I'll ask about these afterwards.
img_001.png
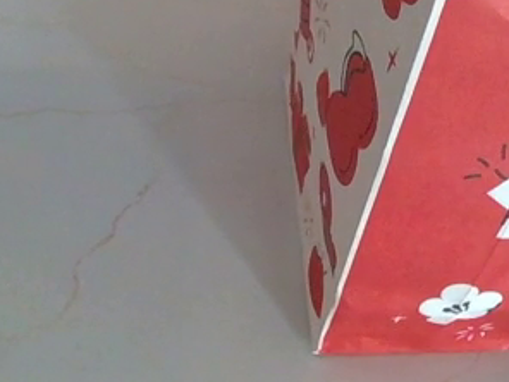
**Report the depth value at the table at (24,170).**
394mm.

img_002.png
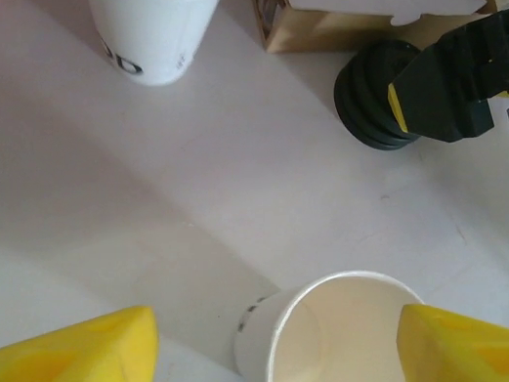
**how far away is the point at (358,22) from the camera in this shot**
297mm.

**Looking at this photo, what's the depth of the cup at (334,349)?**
267mm.

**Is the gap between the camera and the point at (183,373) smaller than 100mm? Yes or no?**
No.

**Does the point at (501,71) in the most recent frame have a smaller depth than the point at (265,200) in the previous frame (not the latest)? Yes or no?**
Yes.

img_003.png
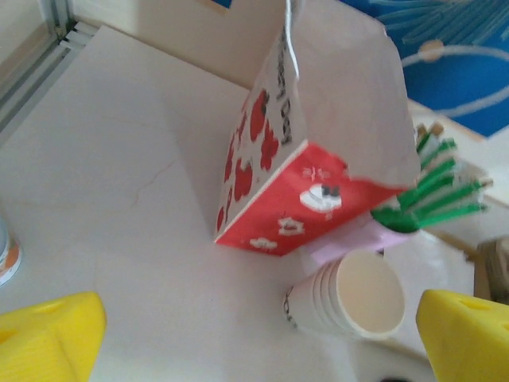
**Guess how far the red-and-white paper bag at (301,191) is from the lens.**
293mm.

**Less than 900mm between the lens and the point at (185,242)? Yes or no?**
Yes.

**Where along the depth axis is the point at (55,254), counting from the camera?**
371mm.

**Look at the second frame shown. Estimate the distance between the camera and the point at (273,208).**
286mm.

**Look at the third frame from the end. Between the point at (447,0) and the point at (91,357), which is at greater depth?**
The point at (91,357).

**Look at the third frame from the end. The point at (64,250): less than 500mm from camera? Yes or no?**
Yes.

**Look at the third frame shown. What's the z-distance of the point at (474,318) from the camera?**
72mm.

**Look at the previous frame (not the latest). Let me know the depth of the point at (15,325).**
224mm.

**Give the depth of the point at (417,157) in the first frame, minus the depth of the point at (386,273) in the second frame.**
-75mm.

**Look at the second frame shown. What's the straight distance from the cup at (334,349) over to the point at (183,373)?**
103mm.

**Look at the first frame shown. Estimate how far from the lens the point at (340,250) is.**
276mm.

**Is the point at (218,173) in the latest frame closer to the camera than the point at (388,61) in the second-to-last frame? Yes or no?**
No.

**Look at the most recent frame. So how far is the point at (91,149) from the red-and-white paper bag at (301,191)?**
321mm.

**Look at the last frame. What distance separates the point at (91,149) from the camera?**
444mm.

